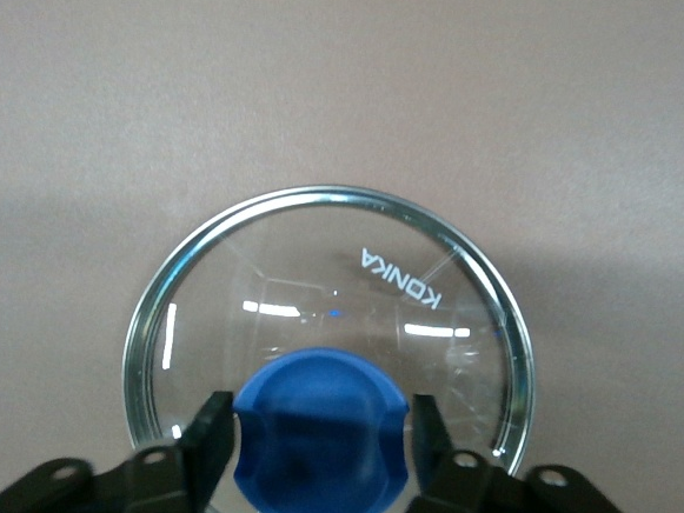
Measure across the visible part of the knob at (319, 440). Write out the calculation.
Real size ≈ 5.2 cm
Opposite edges: (240, 440), (403, 440)
Size in the image = 403 − 240 = 163 px
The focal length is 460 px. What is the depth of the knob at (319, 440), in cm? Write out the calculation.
Distance = focal length × real size / size in the image = 460 × 5.2 / 163 = 14.7 cm
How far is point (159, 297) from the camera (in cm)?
18.9
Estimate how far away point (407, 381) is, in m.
0.197
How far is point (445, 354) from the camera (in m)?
0.196
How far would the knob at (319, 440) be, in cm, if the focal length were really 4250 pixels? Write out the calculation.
Distance = focal length × real size / size in the image = 4250 × 5.2 / 163 = 135.6 cm
